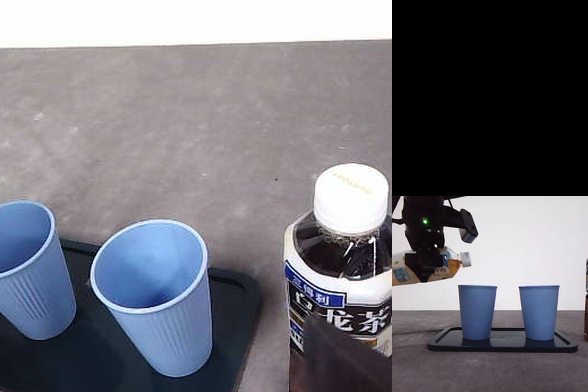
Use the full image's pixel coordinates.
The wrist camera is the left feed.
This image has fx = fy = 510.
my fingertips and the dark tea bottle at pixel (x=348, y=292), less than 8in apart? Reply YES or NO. YES.
